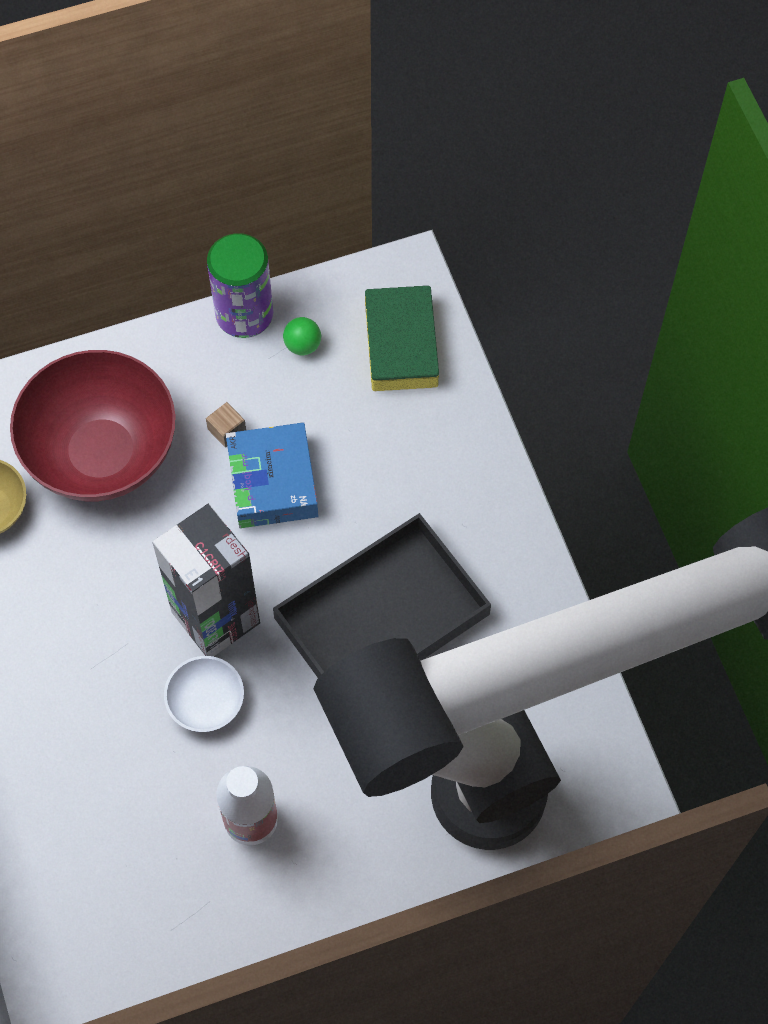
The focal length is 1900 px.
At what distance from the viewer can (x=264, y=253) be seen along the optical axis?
6.745 feet

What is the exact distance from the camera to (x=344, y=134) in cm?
242.0

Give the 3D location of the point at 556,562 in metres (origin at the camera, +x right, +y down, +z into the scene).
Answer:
(0.185, 0.054, 2.040)

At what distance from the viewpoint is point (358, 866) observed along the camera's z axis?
6.249ft

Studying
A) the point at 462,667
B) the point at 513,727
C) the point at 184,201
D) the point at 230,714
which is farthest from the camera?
the point at 184,201

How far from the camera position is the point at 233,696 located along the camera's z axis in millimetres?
1968

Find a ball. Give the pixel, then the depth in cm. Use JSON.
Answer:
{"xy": [302, 336], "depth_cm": 210.7}

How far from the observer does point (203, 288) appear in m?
2.63

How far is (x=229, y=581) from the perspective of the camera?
1.86m

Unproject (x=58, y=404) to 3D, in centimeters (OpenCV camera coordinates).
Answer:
(-35.8, -11.8, 209.2)

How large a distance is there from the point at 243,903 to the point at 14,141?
0.92 m

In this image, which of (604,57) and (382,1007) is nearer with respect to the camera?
(382,1007)

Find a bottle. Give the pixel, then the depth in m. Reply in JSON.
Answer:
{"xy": [247, 805], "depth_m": 1.815}

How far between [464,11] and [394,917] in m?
2.20

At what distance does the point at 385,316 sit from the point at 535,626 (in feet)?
2.00

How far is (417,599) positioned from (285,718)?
19.0 centimetres

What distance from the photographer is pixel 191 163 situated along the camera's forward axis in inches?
93.03

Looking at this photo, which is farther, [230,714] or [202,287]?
[202,287]

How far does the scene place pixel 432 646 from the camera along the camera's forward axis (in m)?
1.98
